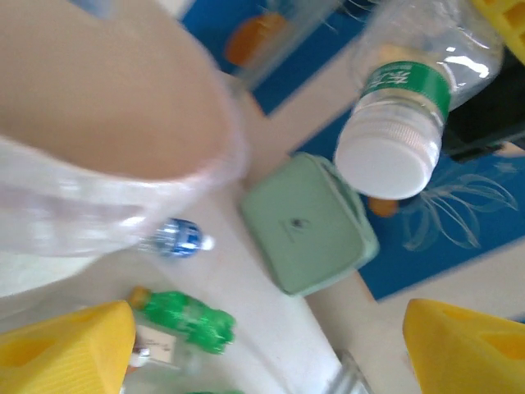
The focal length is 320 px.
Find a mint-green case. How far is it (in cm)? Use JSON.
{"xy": [310, 229], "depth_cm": 65.6}
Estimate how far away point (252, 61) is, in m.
0.826
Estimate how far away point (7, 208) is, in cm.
16.2
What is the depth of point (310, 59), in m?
0.778
